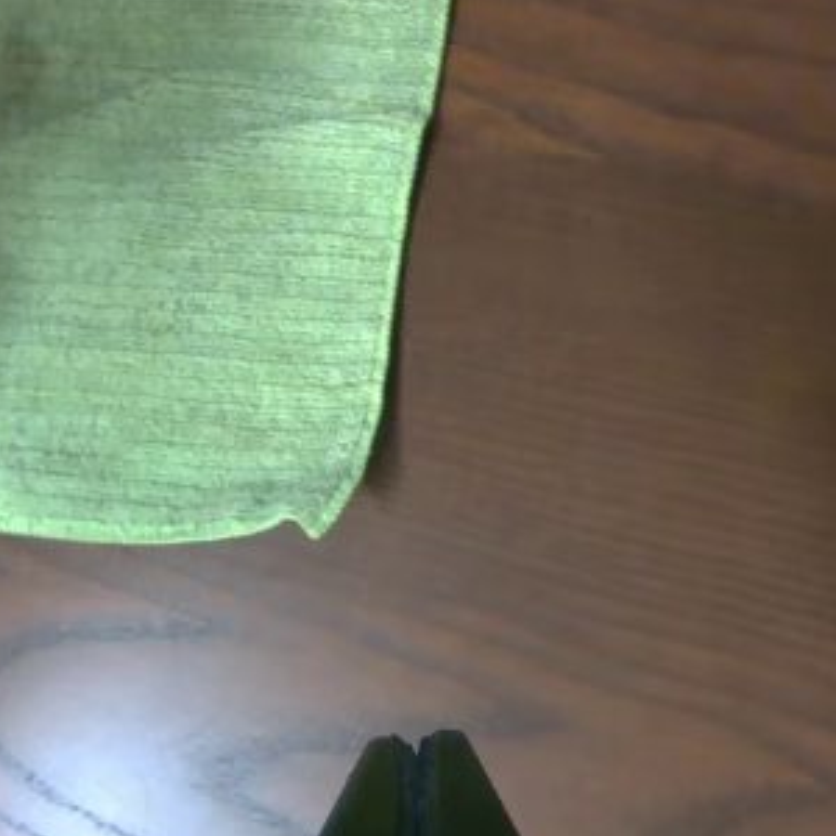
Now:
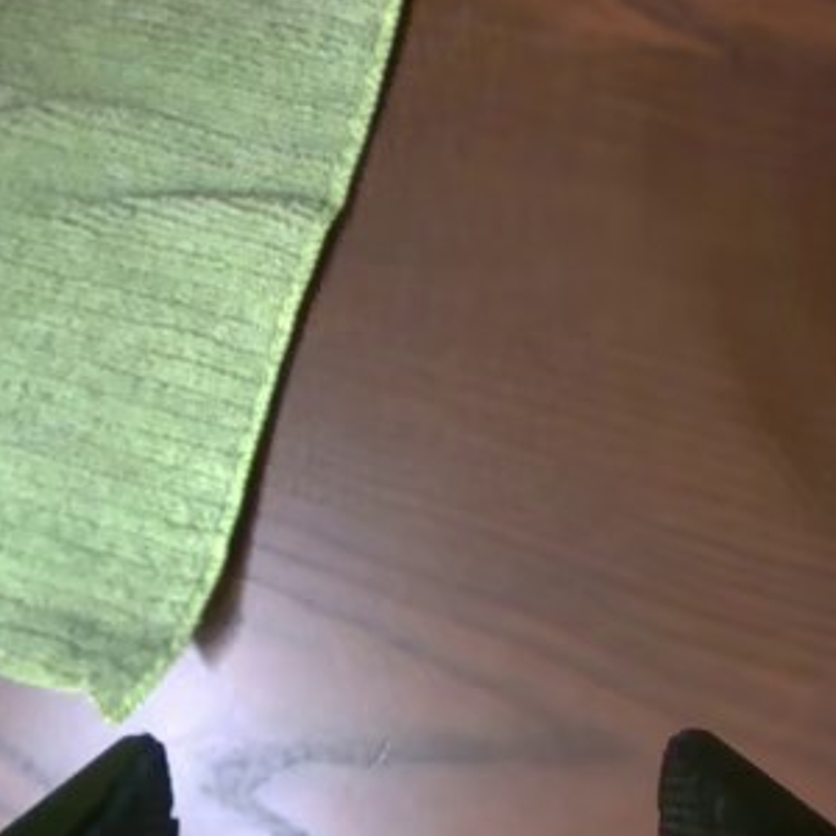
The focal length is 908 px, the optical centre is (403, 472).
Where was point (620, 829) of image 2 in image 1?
[562, 790]
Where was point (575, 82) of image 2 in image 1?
[489, 181]
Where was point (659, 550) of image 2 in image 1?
[578, 547]
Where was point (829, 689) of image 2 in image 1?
[724, 654]
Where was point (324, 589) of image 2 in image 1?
[299, 597]
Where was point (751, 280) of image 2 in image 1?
[635, 328]
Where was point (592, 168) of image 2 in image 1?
[506, 246]
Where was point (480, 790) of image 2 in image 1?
hidden
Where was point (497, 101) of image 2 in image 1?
[429, 197]
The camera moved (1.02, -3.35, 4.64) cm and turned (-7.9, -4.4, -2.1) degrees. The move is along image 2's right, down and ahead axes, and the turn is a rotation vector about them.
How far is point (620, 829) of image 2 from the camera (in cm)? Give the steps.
Match in image 1: (562, 790)
Lens distortion: small
With the camera's turn undone = (562, 790) rotated by (7.9, 4.4, 2.1) degrees = (618, 666)
Parallax in y = 666 - 829 = -163 px
Pixels from centre = 666 - 472 = 194 px
Depth = (focal length * move down - pixels from centre * move ahead) / parallax = (908 * (-3.35) - 194 * 4.64) / (-163) = (-3041.8 - 900.16) / (-163) = -3941.96 / (-163) = 24.2 cm
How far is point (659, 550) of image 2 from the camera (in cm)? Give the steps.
Match in image 1: (578, 547)
Lens distortion: small
With the camera's turn undone = (578, 547) rotated by (7.9, 4.4, 2.1) degrees = (651, 430)
Parallax in y = 430 - 550 = -120 px
Pixels from centre = 430 - 472 = -42 px
Depth = (focal length * move down - pixels from centre * move ahead) / parallax = (908 * (-3.35) - (-42) * 4.64) / (-120) = (-3041.8 - (-194.88)) / (-120) = -2846.92 / (-120) = 23.7 cm
